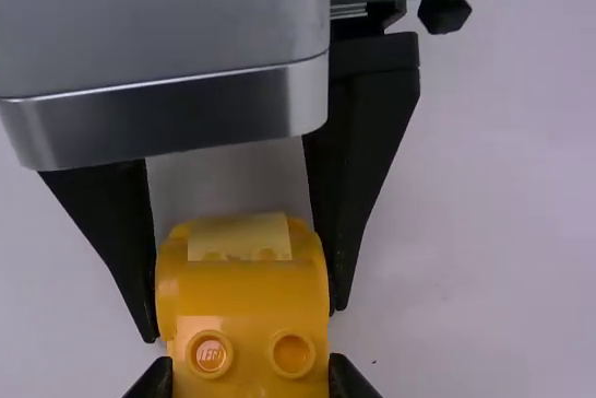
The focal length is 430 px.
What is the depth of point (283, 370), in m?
0.08
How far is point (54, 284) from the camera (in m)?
0.17
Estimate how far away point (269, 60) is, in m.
0.07
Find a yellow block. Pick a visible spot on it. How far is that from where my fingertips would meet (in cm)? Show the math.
Where the fingertips would meet: pixel (253, 381), depth ≈ 9.5 cm
Yellow block: pixel (242, 289), depth ≈ 9.2 cm
Ahead = object depth - fingertip depth = 9.2 - 9.5 = -0.3 cm
Right of the fingertips ≈ -0.2 cm
Down from the fingertips ≈ -2.1 cm
Distance = sqrt(ahead^2 + right^2 + down^2) = sqrt((-0.3)^2 + (-0.2)^2 + (-2.1)^2) = 2.1 cm
